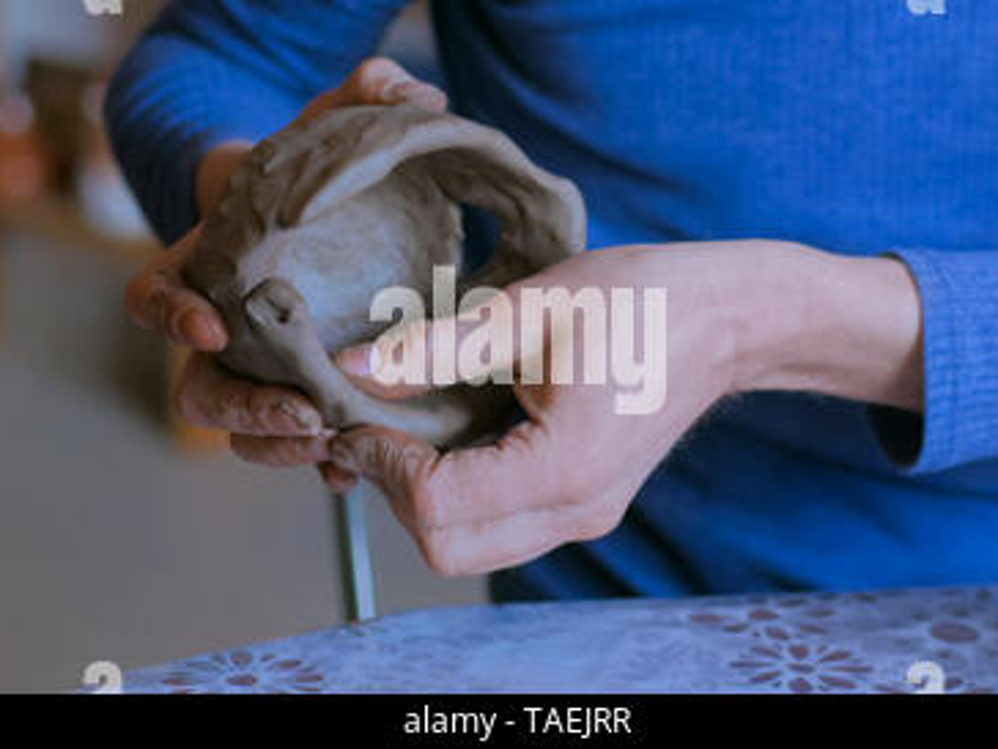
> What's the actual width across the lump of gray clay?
About 4.9 in, judging by the image.
